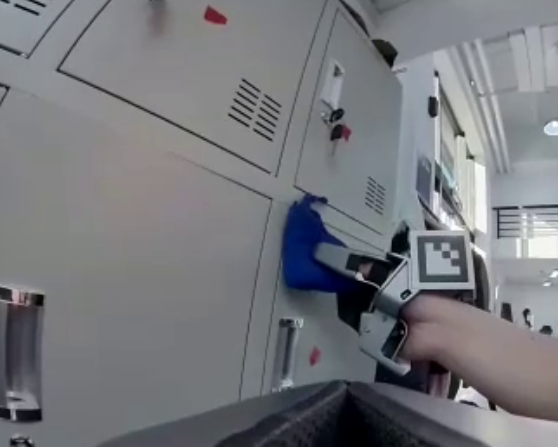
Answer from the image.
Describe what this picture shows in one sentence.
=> A person's arm with a gripper device bearing a black and white square marker holds a blue cloth against grey metal lockers in a bright indoor space.
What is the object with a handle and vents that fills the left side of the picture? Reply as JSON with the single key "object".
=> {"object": "metal locker cabinet"}
Depth check: which is nearer the camera, the cloth at (302, 245) or point (539, 213)?
=> cloth at (302, 245)
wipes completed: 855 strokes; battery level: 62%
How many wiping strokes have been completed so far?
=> 855 strokes have been completed.
quick q: point (361, 25) under 92 centimeters from the cam? Answer yes or no.
=> Yes
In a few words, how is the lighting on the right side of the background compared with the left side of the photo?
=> Brighter on the right
Now find how far point (539, 213) is from point (361, 25). Give it in centimetres. Number only.
=> 524.9
